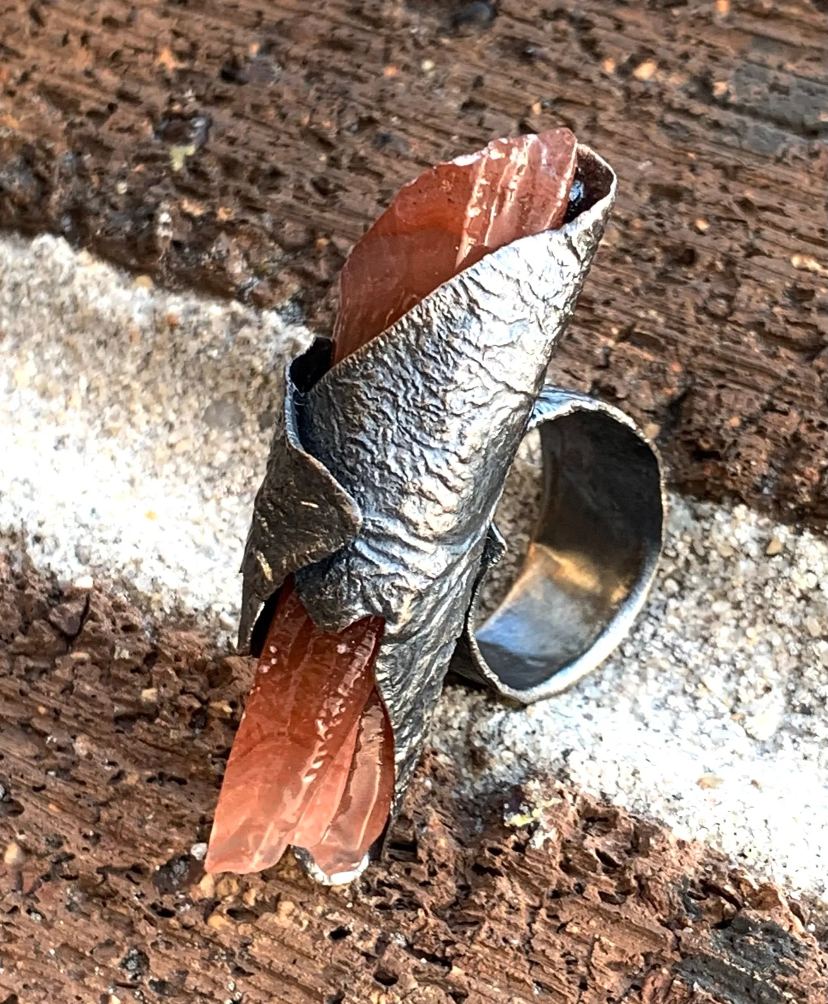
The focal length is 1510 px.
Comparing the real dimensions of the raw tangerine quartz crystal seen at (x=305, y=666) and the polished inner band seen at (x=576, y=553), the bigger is the raw tangerine quartz crystal.
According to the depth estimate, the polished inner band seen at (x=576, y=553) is 11.2 centimeters from the camera.
